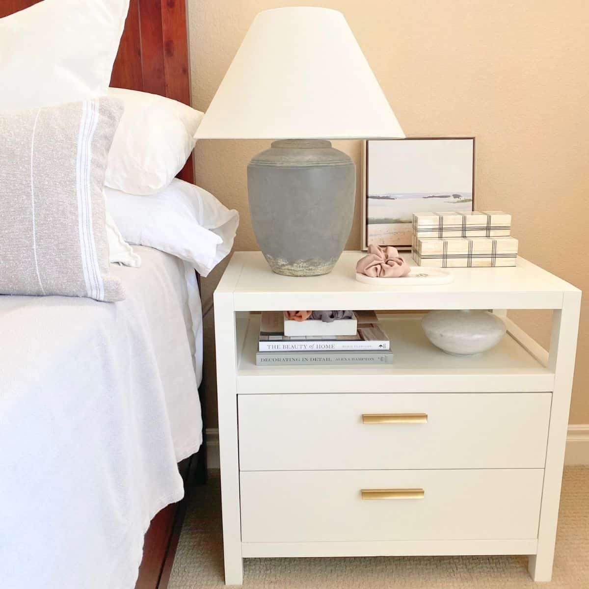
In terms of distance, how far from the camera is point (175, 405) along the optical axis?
112 cm

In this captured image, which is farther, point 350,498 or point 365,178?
point 365,178

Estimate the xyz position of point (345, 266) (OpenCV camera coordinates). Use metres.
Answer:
(0.11, -0.06, 1.39)

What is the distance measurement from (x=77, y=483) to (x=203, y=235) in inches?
26.3

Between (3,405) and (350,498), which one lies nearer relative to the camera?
(3,405)

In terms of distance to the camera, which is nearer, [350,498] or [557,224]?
[350,498]

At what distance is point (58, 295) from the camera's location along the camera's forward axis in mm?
827

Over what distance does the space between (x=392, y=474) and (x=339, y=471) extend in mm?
107

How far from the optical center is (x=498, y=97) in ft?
5.15

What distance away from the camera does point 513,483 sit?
125 cm

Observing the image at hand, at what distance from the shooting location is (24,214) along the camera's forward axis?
2.58 feet

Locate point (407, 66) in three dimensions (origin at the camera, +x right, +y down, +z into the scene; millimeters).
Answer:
(281, -566, 1551)

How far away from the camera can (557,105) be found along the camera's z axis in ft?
5.16

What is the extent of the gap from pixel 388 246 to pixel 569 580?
2.72 feet

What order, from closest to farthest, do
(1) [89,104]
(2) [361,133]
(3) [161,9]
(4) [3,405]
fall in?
(4) [3,405]
(1) [89,104]
(2) [361,133]
(3) [161,9]

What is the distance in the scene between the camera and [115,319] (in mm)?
840

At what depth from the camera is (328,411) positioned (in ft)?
3.95

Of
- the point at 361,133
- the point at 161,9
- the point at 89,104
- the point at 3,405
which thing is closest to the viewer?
the point at 3,405

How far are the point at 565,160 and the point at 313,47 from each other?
815 mm

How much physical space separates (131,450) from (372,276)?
0.59 m

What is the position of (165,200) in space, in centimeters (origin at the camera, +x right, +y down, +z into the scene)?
(-25, -18, 121)

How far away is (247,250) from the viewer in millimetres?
1675

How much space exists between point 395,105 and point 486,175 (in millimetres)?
299
